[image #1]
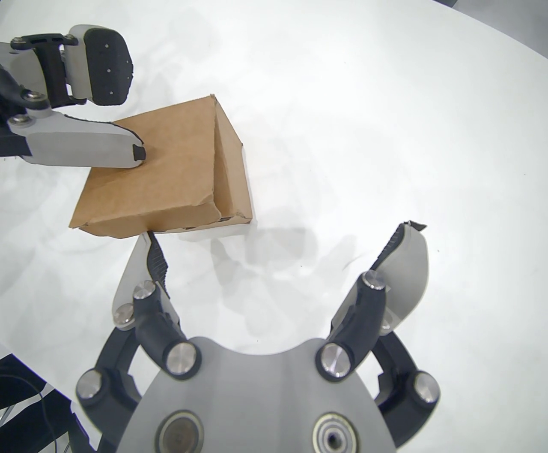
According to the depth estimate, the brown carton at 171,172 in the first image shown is 11 cm from the camera.
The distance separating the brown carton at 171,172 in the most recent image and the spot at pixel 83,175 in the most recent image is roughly 20 cm.
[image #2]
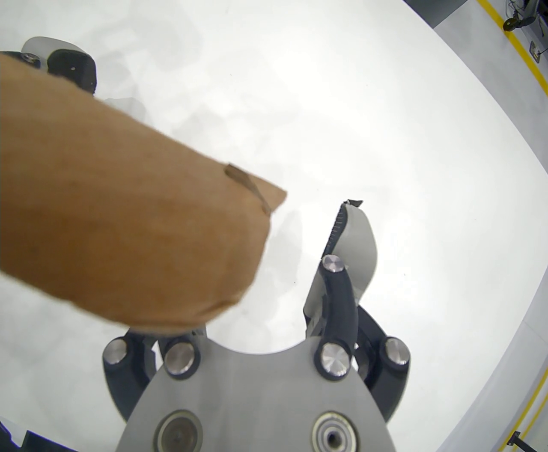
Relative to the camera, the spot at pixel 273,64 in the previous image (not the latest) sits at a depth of 21 cm.
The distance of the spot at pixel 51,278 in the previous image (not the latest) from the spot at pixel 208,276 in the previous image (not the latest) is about 20 cm.
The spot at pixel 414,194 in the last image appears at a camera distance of 22 cm.
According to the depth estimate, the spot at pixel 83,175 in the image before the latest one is 23 cm from the camera.
